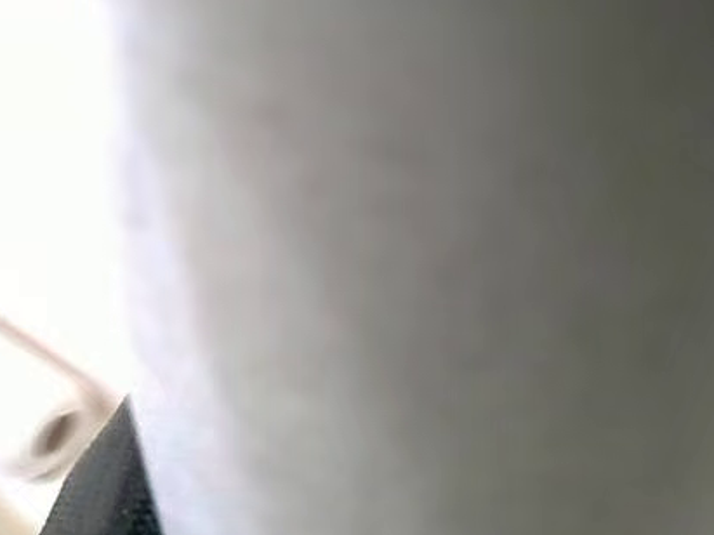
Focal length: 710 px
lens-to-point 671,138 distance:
7.1 cm.
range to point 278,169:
8.7 cm.
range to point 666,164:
7.3 cm.
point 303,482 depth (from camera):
7.3 cm.
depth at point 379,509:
7.2 cm.
